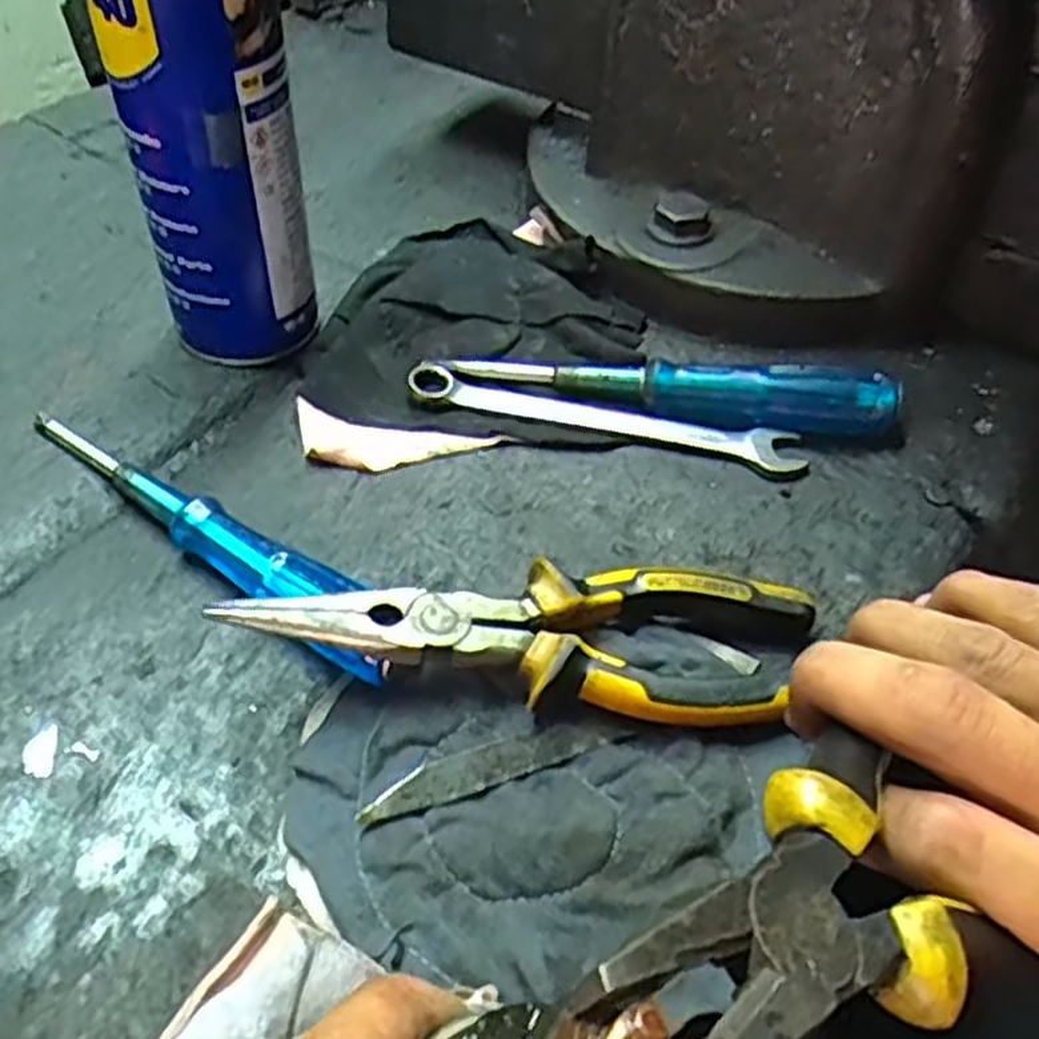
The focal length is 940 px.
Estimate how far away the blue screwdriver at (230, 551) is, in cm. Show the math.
Edges: (38, 431), (386, 664)
Physical size across the line of sight ≈ 15.4 cm
Size in pixels = √((386 − 38)² + (664 − 431)²) = 419 px
Depth = focal length × physical size ÷ size in pixels = 940 × 15.4 ÷ 419 = 34.5 cm
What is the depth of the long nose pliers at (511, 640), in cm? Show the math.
Edges: (204, 610), (788, 688)
Physical size across the line of sight ≈ 19.2 cm
Size in pixels = √((788 − 204)² + (688 − 610)²) = 589 px
Depth = focal length × physical size ÷ size in pixels = 940 × 19.2 ÷ 589 = 30.6 cm
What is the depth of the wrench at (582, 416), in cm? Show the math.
Edges: (406, 378), (808, 461)
Physical size across the line of sight ≈ 17.4 cm
Size in pixels = √((808 − 406)² + (461 − 378)²) = 410 px
Depth = focal length × physical size ÷ size in pixels = 940 × 17.4 ÷ 410 = 39.9 cm
